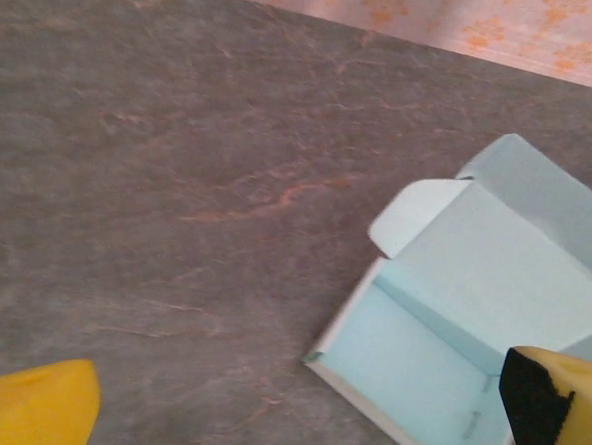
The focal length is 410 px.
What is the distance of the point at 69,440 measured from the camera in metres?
0.084

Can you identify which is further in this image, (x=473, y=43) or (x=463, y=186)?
(x=473, y=43)

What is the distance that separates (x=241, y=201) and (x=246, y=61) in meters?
0.180

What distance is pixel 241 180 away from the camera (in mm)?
394

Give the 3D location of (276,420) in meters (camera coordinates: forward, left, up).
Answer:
(0.310, 0.015, -0.150)

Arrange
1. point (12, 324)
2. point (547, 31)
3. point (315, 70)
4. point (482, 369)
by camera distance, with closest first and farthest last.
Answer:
point (12, 324) → point (482, 369) → point (315, 70) → point (547, 31)

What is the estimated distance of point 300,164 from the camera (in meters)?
0.418

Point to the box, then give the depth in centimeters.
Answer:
(464, 311), 33.8 centimeters

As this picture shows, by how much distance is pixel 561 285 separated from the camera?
11.53 inches

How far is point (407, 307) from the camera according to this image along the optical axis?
37.2cm

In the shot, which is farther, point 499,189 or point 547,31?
point 547,31

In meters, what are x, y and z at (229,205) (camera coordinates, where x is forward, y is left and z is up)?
(0.379, 0.062, 0.016)

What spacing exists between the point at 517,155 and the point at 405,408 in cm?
21.7

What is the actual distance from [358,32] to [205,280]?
1.276ft

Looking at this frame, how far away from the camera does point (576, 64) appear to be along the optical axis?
1.914 feet

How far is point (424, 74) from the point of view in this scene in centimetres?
53.0

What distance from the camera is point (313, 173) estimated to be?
418 mm

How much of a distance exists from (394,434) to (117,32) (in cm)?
47.3
